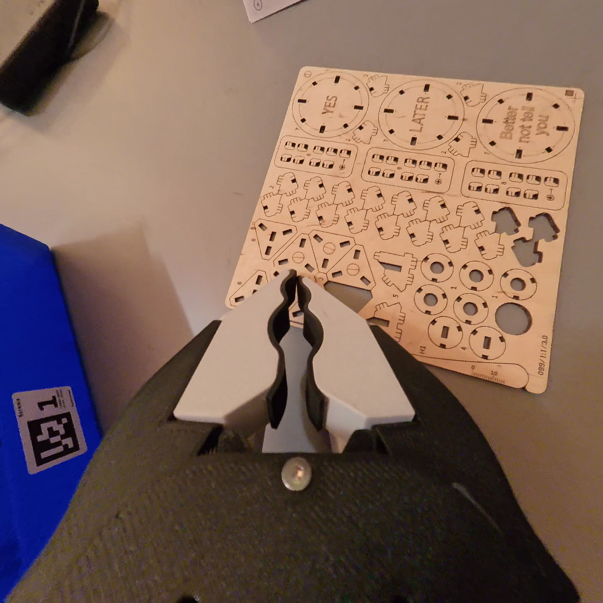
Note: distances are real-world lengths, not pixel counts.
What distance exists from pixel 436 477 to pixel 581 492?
0.14 metres

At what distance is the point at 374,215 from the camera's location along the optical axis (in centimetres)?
16.1

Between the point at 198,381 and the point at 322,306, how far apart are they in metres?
0.06

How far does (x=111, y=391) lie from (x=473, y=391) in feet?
0.71

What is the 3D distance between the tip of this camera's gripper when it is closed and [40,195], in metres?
0.23

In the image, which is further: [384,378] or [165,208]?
[165,208]

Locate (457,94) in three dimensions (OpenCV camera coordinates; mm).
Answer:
(103, -137, 168)

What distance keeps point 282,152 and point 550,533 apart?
258mm

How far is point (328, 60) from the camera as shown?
0.19 metres

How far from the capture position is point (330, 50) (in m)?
0.19

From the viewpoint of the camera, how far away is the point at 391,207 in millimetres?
160

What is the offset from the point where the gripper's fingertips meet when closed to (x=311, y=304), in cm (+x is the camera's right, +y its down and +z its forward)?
(0.4, 1.6, -4.5)

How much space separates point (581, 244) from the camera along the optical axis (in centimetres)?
14.2

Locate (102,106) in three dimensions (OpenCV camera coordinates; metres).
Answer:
(-0.167, -0.164, 0.213)

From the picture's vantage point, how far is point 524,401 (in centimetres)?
13.2

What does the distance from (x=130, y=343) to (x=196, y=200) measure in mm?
110

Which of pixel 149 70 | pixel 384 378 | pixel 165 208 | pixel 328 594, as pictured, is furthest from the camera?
pixel 149 70

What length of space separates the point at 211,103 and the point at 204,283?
0.14 metres

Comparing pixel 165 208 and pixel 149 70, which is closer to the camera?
pixel 165 208

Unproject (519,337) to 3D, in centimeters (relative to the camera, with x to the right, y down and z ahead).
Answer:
(11.7, 1.9, 13.6)

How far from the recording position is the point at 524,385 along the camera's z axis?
131 millimetres

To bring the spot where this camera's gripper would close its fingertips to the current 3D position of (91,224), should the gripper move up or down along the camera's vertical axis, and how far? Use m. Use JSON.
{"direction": "up", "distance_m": 0.044}

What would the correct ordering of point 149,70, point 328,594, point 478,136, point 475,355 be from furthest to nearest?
point 149,70 → point 478,136 → point 475,355 → point 328,594

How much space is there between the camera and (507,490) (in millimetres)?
52

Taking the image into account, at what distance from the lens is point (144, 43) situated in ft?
0.72

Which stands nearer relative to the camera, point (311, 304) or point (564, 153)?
point (311, 304)

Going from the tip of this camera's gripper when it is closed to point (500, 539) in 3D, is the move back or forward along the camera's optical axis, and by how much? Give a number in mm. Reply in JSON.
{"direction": "back", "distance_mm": 110}
